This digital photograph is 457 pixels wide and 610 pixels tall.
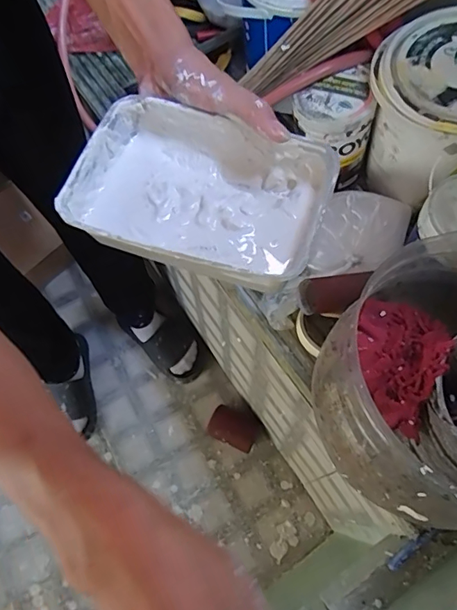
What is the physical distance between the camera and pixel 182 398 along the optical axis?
1125mm

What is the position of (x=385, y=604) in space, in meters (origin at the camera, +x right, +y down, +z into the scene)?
(0.172, 0.328, 0.503)

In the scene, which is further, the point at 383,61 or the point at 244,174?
the point at 383,61

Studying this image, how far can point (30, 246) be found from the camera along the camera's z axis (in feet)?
3.943

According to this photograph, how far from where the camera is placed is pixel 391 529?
0.572 meters

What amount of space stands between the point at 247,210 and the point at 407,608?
431mm

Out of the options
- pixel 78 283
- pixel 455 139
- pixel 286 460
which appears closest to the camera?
pixel 455 139

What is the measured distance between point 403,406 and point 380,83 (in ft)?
1.223

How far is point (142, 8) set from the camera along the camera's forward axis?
34.0 cm

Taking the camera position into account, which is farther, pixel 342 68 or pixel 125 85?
pixel 125 85

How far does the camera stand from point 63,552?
218mm

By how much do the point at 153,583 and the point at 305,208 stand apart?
247 millimetres

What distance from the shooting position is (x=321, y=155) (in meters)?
0.320

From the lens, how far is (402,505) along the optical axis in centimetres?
40.6

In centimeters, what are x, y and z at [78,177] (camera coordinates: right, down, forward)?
(-10.2, -8.7, 31.3)

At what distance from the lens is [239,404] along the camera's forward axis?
1.106m

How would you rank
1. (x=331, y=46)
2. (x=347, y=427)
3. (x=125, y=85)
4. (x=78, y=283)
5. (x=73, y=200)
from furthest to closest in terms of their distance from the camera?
(x=78, y=283)
(x=125, y=85)
(x=331, y=46)
(x=347, y=427)
(x=73, y=200)

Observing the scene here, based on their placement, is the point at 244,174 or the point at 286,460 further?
the point at 286,460

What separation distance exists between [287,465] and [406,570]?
53.9cm

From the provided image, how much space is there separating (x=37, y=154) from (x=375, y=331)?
48.0 cm

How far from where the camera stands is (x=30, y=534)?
1015 mm

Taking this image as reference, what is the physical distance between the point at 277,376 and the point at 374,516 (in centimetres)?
22.9

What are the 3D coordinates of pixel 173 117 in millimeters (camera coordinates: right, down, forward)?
(-40, -138, 336)
